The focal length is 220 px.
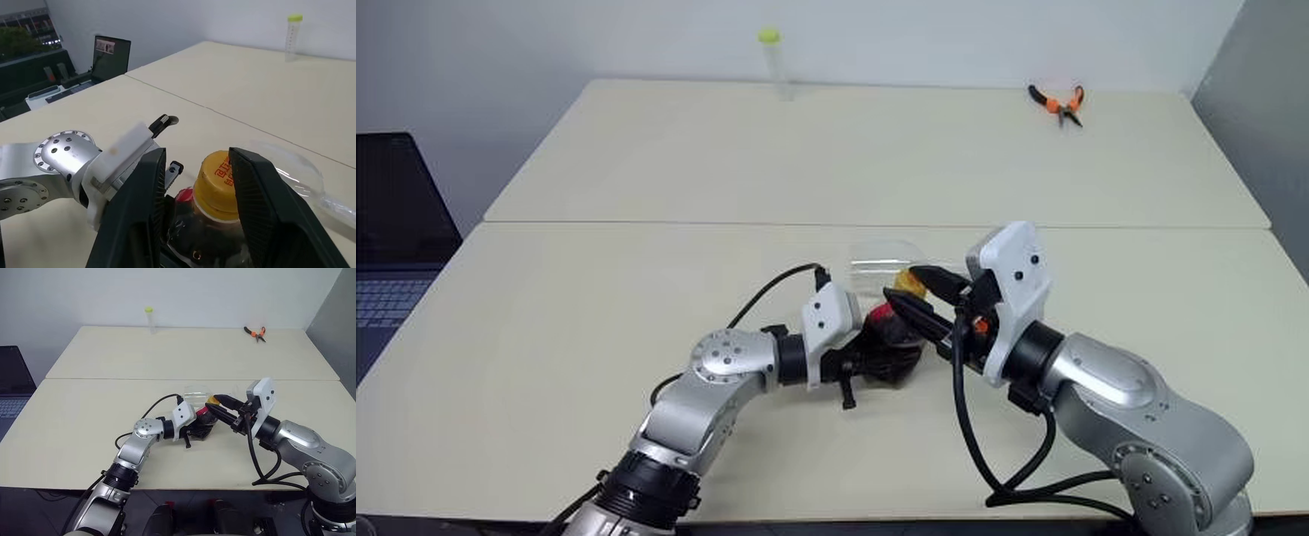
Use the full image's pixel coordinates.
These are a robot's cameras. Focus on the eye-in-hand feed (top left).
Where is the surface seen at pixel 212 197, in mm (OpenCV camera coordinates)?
(16, 27, 95)

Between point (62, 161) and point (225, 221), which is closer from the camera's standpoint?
point (225, 221)

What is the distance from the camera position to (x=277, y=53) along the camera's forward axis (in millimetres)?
640

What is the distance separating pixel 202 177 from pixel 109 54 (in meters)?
0.98

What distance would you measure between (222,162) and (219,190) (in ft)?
0.05

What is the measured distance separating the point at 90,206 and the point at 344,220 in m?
0.26

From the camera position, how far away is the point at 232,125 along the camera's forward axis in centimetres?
39.4

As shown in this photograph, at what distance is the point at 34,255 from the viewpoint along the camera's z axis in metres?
0.25

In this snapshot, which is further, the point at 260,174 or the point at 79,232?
the point at 79,232

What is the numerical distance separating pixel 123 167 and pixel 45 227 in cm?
22.1

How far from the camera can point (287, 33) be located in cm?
56.6

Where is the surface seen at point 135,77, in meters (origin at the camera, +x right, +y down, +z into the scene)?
(-0.118, -0.169, 0.656)

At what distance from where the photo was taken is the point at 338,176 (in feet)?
0.91

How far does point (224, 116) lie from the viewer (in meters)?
0.42

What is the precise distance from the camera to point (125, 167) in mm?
135

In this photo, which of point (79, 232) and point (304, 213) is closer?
point (304, 213)

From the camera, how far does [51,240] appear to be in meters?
0.26
